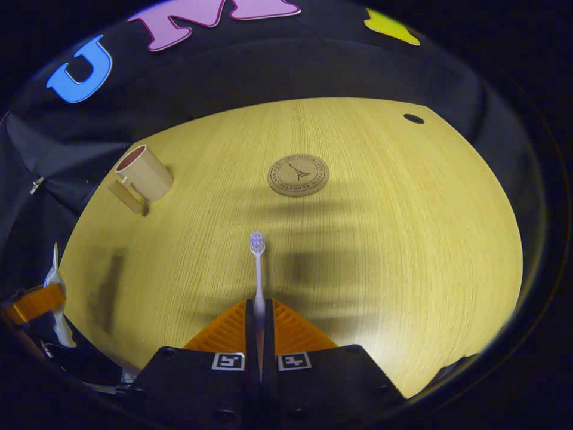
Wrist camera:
Given 15 inches, is the surface at <249, 176> nearer the camera than that? Return a boolean. true
Camera distance of the surface at <183, 125>? Roughly is fine. 20 inches
Who's farther from the camera here, the surface at <283, 338> or the surface at <290, 147>? the surface at <290, 147>
Determine whether the surface at <206, 316> is positioned at a distance of less than 10 inches from the camera. Return a boolean. true
which one closer to camera, the surface at <180, 193> or the surface at <150, 134>? the surface at <180, 193>
